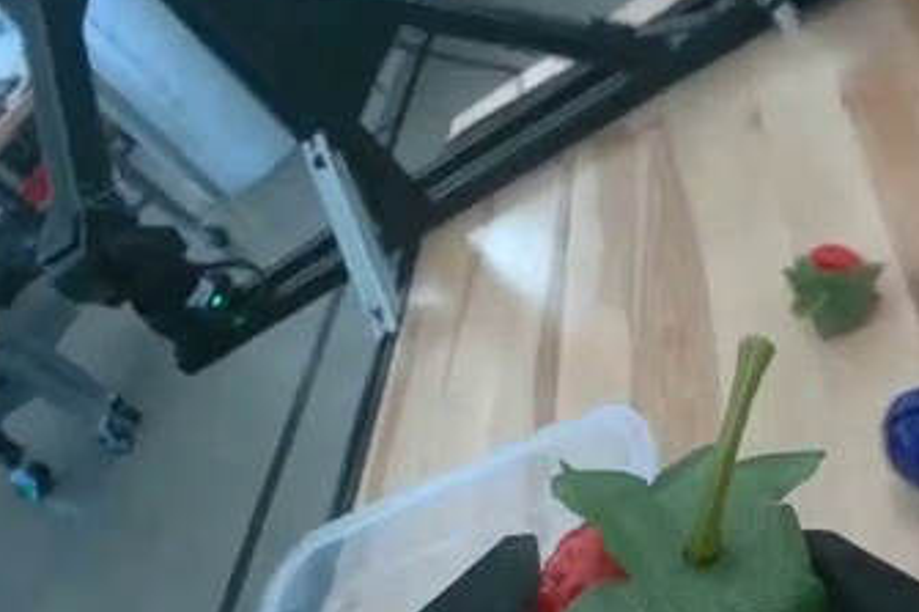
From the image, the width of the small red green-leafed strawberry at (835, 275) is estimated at 3.5 centimeters.
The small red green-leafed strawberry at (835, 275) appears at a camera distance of 35.0 centimeters.
